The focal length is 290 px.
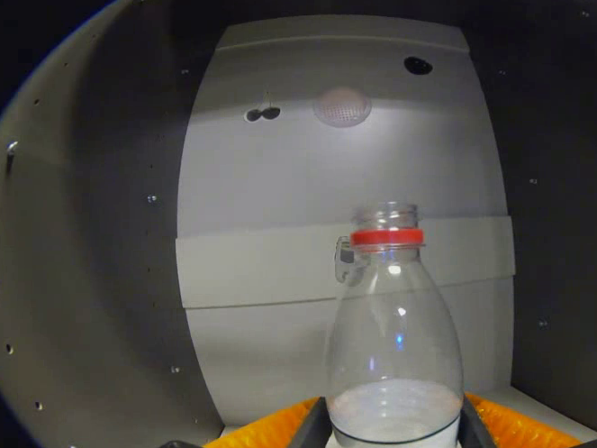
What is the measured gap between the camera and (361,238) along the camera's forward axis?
0.11 meters

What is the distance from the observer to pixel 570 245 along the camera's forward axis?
0.16m

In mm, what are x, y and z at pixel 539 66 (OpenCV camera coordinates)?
(205, -192, 166)

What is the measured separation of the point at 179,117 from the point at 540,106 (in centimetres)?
37.2

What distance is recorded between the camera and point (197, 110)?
30.6cm

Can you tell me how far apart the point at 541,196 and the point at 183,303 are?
369mm

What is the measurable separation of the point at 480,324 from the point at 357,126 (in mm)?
264

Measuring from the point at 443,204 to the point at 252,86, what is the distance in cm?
25.0

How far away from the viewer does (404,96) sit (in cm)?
26.4

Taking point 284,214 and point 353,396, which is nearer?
point 353,396

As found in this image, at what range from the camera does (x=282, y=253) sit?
24.4cm

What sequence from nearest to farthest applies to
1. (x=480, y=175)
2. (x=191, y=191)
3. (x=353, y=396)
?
(x=353, y=396) < (x=480, y=175) < (x=191, y=191)

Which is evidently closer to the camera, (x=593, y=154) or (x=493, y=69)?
(x=593, y=154)

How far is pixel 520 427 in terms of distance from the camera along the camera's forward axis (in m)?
0.06

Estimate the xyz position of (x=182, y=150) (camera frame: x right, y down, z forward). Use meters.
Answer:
(-0.137, -0.096, 0.301)

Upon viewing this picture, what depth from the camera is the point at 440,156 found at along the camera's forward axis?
0.812ft

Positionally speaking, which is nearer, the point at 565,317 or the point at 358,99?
the point at 565,317

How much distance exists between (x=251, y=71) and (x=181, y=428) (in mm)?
410

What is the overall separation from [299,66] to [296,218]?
0.20m

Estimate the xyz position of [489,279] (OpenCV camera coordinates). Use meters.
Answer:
(0.190, 0.061, 0.238)

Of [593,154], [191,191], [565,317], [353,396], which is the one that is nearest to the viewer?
[353,396]

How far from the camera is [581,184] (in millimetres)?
144

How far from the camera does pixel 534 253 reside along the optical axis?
0.21 m
